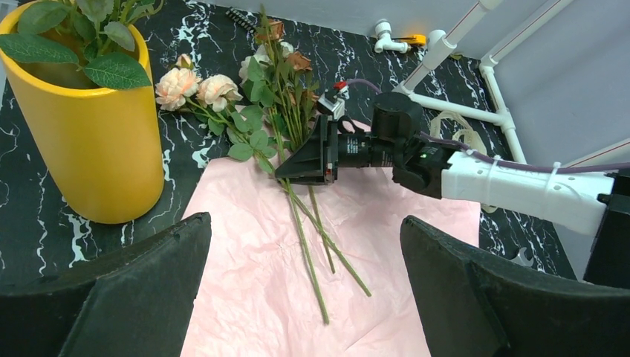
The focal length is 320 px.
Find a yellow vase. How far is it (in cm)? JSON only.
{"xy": [93, 126], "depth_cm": 24.1}
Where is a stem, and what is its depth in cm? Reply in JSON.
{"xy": [311, 193], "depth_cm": 55.6}
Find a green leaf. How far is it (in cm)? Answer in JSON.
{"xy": [114, 71], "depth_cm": 22.7}
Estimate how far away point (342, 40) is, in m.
0.76
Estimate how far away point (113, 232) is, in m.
0.43
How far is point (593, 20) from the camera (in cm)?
71.9
